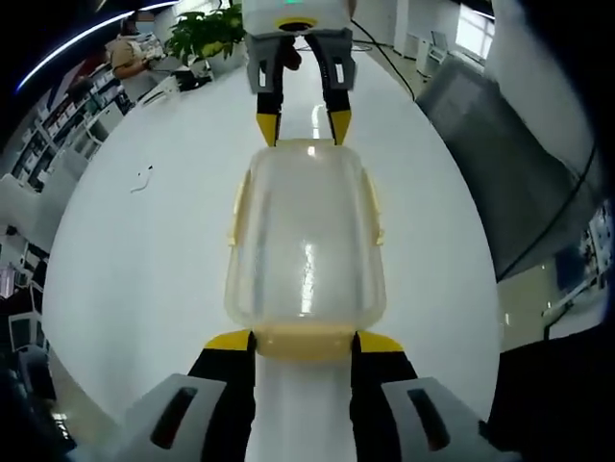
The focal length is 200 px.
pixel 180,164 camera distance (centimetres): 30.4
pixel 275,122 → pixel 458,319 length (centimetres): 29.2
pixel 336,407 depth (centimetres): 14.9
